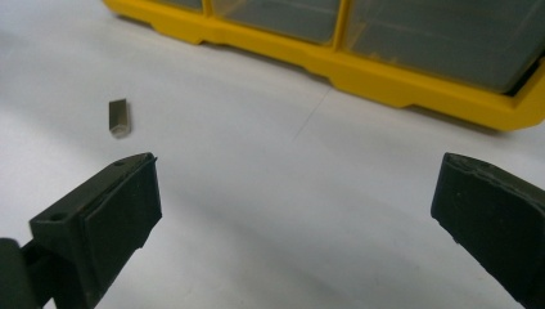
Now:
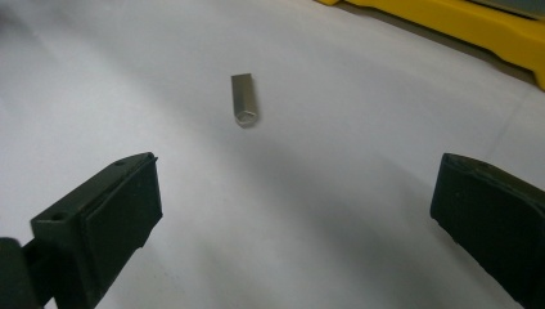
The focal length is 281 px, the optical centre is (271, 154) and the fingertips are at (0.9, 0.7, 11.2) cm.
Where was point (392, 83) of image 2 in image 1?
[239, 95]
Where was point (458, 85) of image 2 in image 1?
[283, 91]
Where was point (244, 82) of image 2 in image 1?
[120, 106]
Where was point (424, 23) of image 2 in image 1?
[263, 53]
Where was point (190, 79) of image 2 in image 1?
[72, 108]
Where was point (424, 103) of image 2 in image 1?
[260, 106]
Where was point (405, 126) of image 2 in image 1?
[246, 123]
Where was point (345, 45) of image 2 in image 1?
[206, 72]
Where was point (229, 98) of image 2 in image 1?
[106, 118]
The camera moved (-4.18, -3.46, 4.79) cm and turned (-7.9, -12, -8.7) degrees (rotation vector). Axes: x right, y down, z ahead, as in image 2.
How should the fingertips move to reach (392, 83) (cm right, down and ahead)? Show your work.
In image 1: (239, 95)
Lens distortion: small
With the camera's turn undone = (239, 95) rotated by (7.9, 12, 8.7) degrees = (311, 53)
Parallax in x = 311 − 392 = -81 px
Pixels from centre = 311 − 271 = 40 px
Depth = (focal length × move right − pixels from centre × move ahead) / parallax = (281 × (-4.18) − 40 × 4.79) / (-81) = (-1174.58 − 191.6) / (-81) = -1366.18 / (-81) = 16.9 cm
Right of the camera = (x − centre x) × depth / focal length = (392 − 271) × 16.9 / 281 = 7.3 cm
Down from the camera = (y − centre y) × depth / focal length = (83 − 154) × 16.9 / 281 = -4.3 cm
Offset = (right, down, depth) − fingertips = (7.3, -4.3, 16.9) − (0.9, 0.7, 11.2) = (6.4, -5.0, 5.7) cm
Between the fingers? no
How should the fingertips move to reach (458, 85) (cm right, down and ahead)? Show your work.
In image 1: (283, 91)
Lens distortion: small
With the camera's turn undone = (283, 91) rotated by (7.9, 12, 8.7) degrees = (359, 53)
Parallax in x = 359 − 458 = -99 px
Pixels from centre = 359 − 271 = 88 px
Depth = (focal length × move right − pixels from centre × move ahead) / parallax = (281 × (-4.18) − 88 × 4.79) / (-99) = (-1174.58 − 421.52) / (-99) = -1596.1 / (-99) = 16.1 cm
Right of the camera = (x − centre x) × depth / focal length = (458 − 271) × 16.1 / 281 = 10.7 cm
Down from the camera = (y − centre y) × depth / focal length = (85 − 154) × 16.1 / 281 = -4.0 cm
Offset = (right, down, depth) − fingertips = (10.7, -4.0, 16.1) − (0.9, 0.7, 11.2) = (9.8, -4.7, 4.9) cm
Between the fingers? no
